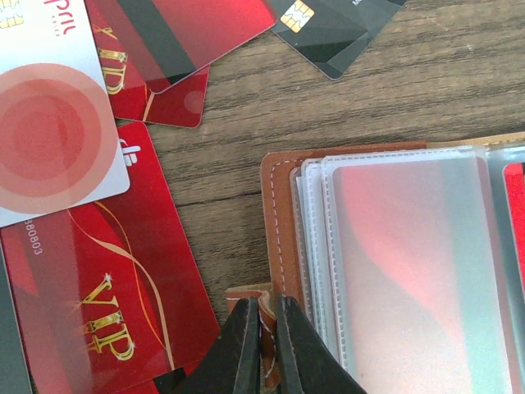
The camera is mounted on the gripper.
Which direction, left or right, do you sweep the red card @ (113, 308) to get it farther from the gripper, as the camera sees it? -> left
Reading the image line by line, starting at the top like a page of text, which of the red card @ (113, 308) or the black card @ (330, 32) comes later? -> the red card
Which edge of the red card @ (113, 308), left or right as the camera sees it, should a person grab to hold it at the end nearest the gripper? -> right
Viewing this photo on a small screen that starts at the top and scrolls down, which of the black card @ (330, 32) or the red card @ (113, 308) comes into view last? -> the red card
